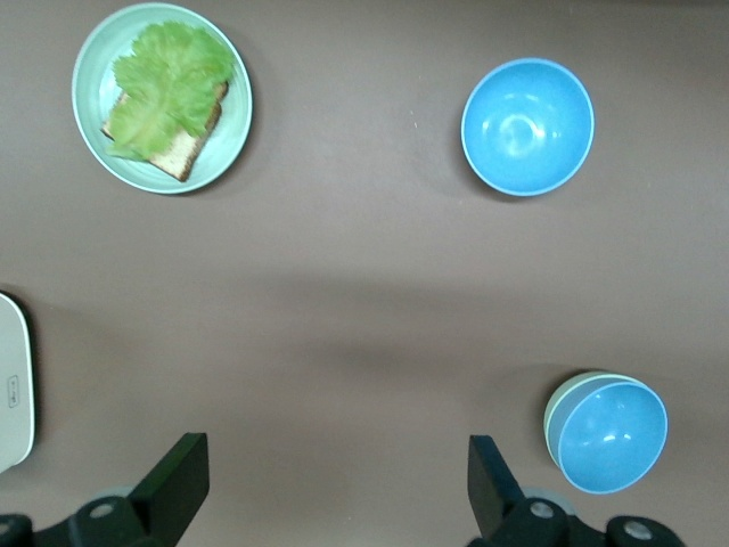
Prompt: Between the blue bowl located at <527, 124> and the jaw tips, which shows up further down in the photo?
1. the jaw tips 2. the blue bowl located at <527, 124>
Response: 1. the jaw tips

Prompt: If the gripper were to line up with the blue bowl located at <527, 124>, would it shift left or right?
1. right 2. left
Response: 1. right

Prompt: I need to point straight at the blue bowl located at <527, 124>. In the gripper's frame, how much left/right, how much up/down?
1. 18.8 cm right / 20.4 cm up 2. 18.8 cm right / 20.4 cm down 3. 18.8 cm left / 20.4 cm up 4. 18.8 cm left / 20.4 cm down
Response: 1. 18.8 cm right / 20.4 cm up

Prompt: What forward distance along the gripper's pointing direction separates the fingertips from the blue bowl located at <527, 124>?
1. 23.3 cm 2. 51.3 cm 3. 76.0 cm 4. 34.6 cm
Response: 4. 34.6 cm

